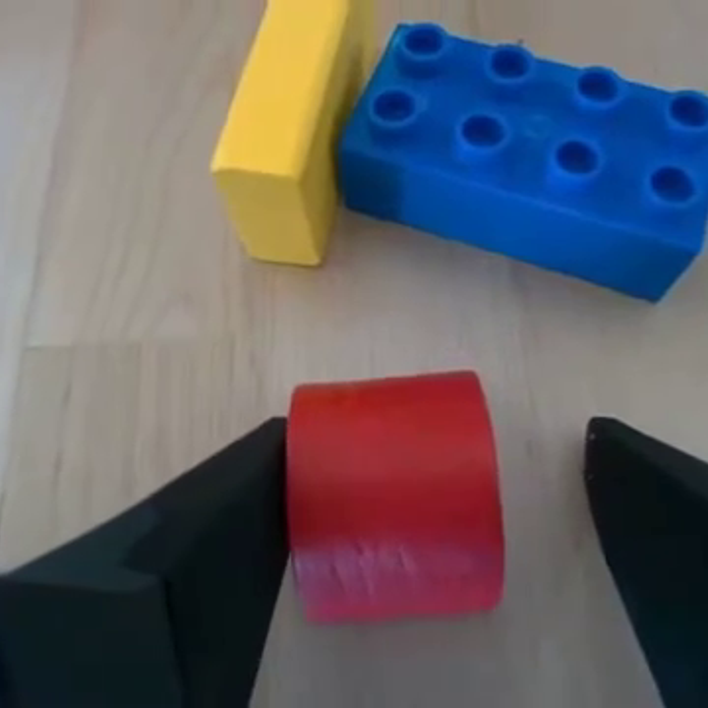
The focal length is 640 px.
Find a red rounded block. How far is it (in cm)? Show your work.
Location: (394, 496)
Endpoints: (382, 378), (402, 617)
Apparent size = sqrt((402 - 382)^2 + (617 - 378)^2) = 240 px
Physical size: about 3.5 cm
Distance = focal length * physical size / apparent size = 640 * 3.5 / 240 = 9.3 cm
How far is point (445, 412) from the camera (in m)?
0.093
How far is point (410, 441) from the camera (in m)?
0.090
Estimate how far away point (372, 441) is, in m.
0.090
